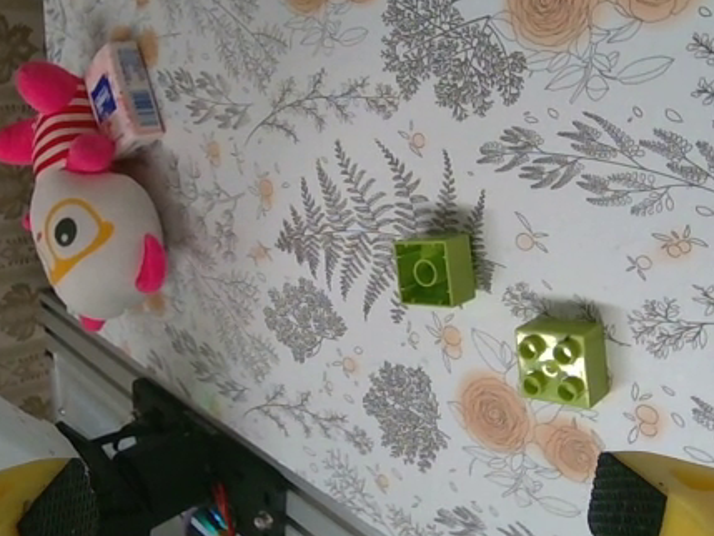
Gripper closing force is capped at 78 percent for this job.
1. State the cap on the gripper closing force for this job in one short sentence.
The gripper closing force is capped at 78 percent.
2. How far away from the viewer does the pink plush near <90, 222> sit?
Approx. 449 millimetres.
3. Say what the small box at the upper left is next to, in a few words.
The stuffed toy
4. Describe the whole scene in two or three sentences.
Two green toy bricks sit on a white surface printed with grey plants and peach-coloured flowers. A pink and white stuffed toy with red stripes lies at the left, touching a small pink and white box. Yellow and black gripper fingers show at the bottom corners.
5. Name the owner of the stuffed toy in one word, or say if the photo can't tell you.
Unknown
